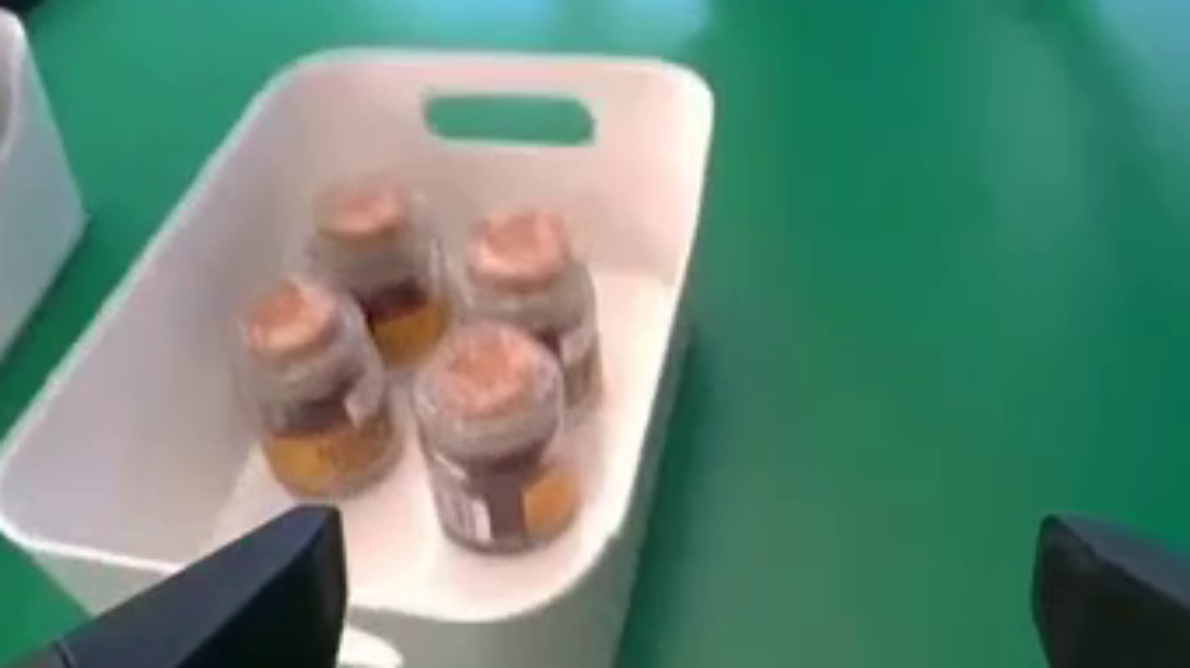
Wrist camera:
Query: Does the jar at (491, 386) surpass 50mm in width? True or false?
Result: False.
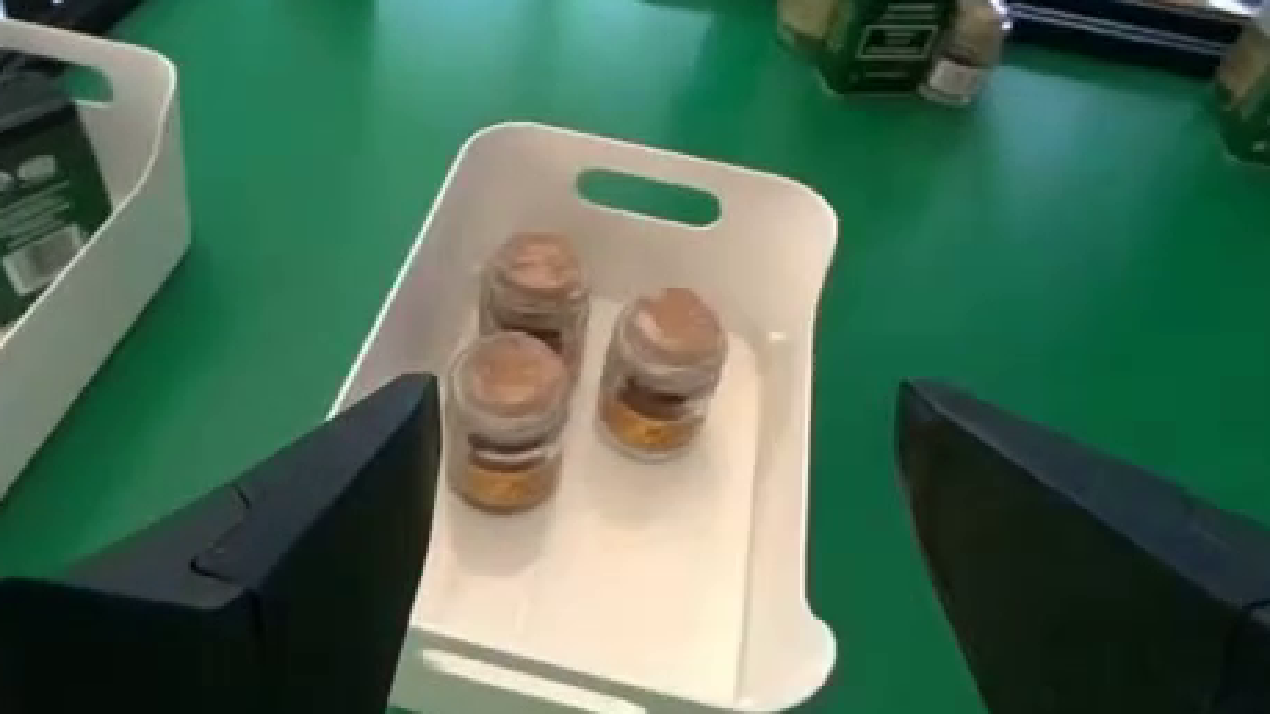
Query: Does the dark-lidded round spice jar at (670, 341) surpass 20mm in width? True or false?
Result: True.
